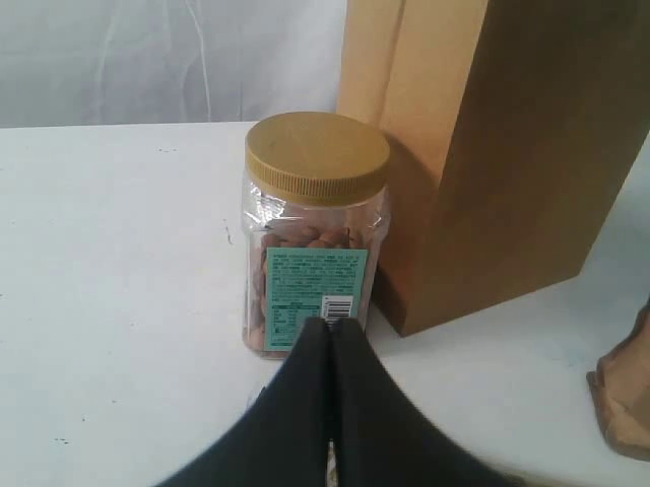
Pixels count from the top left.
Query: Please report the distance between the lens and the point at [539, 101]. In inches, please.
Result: around 11.8 in
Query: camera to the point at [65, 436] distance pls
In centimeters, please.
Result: around 29.6 cm
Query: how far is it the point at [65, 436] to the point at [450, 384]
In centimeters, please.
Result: around 24.6 cm
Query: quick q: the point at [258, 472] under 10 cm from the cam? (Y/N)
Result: Y
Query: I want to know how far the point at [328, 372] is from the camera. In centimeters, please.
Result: around 9.2 cm
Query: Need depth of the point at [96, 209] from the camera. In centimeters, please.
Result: around 49.3 cm
